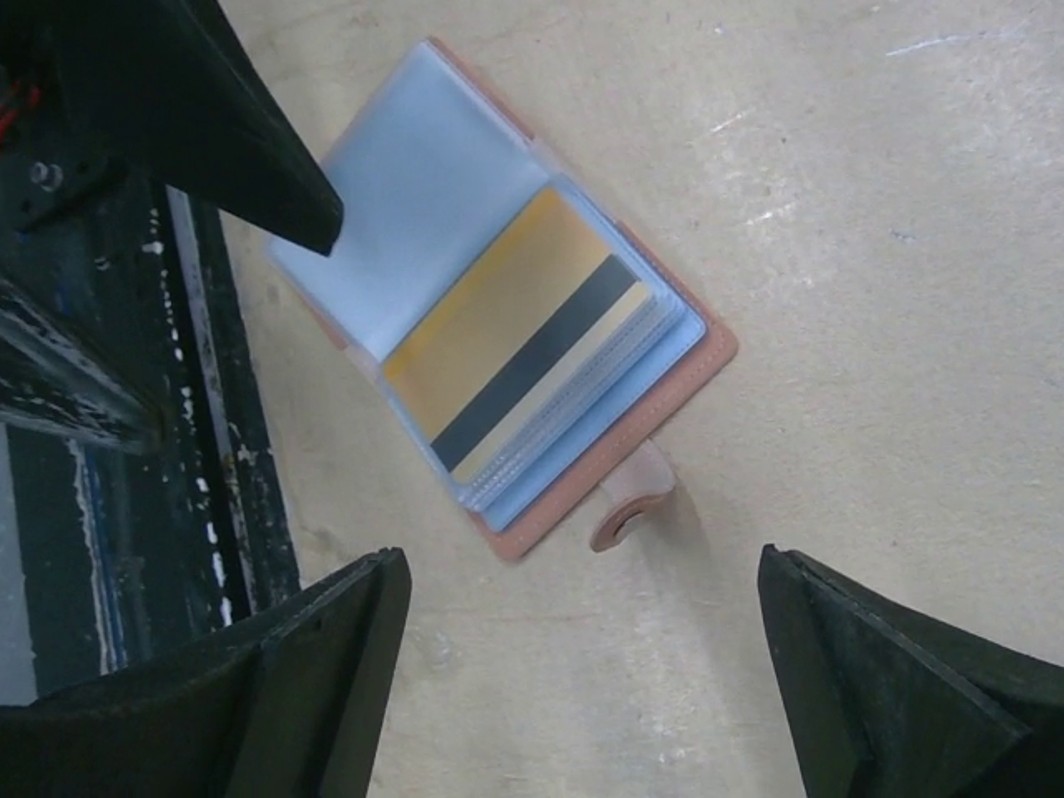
If the gold card at pixel (547, 295) were tagged 'small' and the card holder at pixel (529, 336) tagged 'large', would the tags be wrong?
=> no
Would someone be mistaken to describe the gold card at pixel (547, 295) as bigger than the card holder at pixel (529, 336)?
=> yes
